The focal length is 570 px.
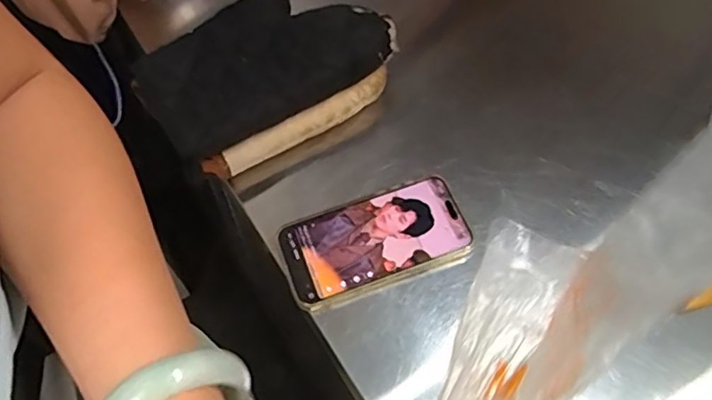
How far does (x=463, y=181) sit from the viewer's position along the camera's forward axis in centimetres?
53.2

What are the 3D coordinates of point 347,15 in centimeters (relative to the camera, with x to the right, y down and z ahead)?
(-0.8, -17.4, 53.2)

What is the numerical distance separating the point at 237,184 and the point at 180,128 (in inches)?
2.91

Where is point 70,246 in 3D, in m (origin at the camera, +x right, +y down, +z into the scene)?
(-0.115, 0.019, 0.227)

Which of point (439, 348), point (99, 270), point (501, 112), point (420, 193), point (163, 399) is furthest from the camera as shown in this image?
point (501, 112)

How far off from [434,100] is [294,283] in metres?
0.253

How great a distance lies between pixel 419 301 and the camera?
47.8 centimetres

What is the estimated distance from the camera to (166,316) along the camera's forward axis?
0.736ft

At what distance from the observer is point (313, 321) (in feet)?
1.520

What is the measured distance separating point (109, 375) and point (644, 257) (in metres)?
0.174

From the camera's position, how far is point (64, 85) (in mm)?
281

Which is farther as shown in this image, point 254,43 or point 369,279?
point 254,43

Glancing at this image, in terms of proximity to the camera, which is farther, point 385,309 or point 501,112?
point 501,112

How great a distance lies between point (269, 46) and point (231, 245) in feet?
0.602

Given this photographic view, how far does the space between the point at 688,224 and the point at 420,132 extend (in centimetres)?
44.7

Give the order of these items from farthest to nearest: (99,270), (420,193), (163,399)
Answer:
(420,193), (99,270), (163,399)

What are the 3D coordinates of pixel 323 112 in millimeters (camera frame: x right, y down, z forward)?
(-30, -82, 528)

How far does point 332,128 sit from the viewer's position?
54.9 centimetres

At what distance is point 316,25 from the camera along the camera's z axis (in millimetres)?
530

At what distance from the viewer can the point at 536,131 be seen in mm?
569

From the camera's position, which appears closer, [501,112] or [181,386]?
[181,386]

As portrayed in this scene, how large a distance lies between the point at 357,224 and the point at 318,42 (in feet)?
0.565

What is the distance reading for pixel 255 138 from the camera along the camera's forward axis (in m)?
0.513
